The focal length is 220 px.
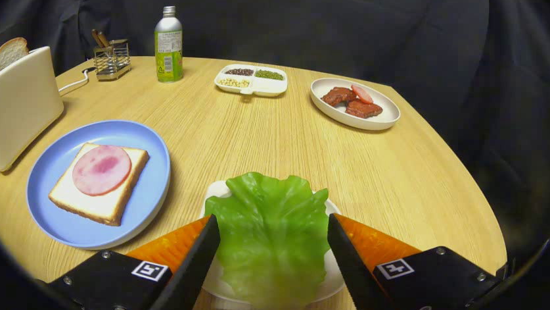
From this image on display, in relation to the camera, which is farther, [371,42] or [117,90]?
[371,42]

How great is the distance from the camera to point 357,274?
3.32 inches

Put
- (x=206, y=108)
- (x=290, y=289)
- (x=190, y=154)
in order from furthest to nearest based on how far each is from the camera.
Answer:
(x=206, y=108), (x=190, y=154), (x=290, y=289)

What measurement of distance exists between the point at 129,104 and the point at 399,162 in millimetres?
498

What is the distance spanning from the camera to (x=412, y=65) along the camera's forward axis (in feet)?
1.951

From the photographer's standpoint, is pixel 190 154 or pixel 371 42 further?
pixel 371 42

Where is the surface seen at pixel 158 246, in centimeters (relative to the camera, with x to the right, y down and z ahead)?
(-6.6, 6.2, 9.9)

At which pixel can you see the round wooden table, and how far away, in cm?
[407, 183], 27.2 cm

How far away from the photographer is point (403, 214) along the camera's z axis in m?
0.228

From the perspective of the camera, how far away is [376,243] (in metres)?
0.103

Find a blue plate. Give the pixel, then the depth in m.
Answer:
[146, 149], 0.237 m

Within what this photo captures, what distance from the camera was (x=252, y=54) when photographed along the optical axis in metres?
0.647

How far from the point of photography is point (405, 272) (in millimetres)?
63

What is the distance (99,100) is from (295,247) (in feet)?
1.535

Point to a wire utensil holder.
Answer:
[112,60]

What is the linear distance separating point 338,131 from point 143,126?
29.9 cm

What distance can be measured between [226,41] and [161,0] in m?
0.346

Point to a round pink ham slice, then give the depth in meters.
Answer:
(102, 169), 0.180 meters

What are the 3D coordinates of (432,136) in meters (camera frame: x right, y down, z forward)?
(0.361, -0.037, 0.399)

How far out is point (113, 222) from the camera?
0.149 m

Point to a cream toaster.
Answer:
(15,108)

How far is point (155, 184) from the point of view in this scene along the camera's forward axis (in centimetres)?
20.5

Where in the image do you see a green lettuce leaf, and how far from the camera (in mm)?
[269,245], 150 mm
